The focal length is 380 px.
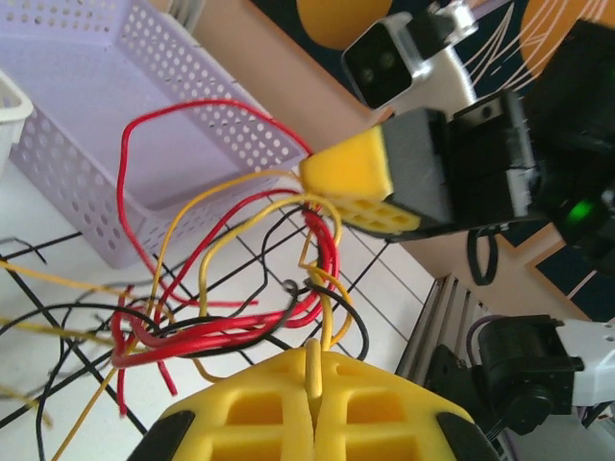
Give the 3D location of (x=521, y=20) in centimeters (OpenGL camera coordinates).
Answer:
(30.6, 30.1, -53.5)

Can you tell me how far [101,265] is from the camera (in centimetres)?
30.6

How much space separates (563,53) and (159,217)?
0.28 meters

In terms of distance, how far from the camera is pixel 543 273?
626 mm

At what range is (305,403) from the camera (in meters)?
0.07

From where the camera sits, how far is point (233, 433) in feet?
0.19

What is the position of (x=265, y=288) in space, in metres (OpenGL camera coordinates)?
(-0.042, -0.058, -0.396)

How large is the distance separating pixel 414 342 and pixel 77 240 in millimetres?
396

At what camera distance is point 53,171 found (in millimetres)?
294

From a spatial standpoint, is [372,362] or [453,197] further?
[372,362]

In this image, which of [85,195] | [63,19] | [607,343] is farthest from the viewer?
[63,19]

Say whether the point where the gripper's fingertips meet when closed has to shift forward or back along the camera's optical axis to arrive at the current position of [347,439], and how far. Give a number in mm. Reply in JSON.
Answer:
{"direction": "back", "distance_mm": 36}

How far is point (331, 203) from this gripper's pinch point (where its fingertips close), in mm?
100

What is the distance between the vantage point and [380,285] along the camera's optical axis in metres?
0.53

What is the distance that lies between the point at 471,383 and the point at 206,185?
35.9 centimetres

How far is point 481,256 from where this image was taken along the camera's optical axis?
0.66m

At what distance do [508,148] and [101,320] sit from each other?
0.934 feet

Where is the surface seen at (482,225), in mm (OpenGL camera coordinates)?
(85, 4, -182)

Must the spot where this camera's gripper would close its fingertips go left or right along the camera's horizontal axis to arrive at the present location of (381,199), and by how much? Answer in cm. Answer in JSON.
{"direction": "right", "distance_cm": 3.2}

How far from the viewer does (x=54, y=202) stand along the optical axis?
0.31 meters

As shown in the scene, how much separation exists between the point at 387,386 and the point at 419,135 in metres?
0.14

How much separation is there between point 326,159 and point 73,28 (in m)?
0.47

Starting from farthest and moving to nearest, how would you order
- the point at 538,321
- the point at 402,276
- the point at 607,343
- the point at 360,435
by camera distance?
the point at 402,276
the point at 538,321
the point at 607,343
the point at 360,435

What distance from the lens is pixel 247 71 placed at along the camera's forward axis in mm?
744

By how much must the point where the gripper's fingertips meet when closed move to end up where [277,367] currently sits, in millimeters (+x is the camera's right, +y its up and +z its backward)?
(-8, 5, 12)

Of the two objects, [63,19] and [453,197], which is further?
[63,19]

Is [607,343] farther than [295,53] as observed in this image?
No
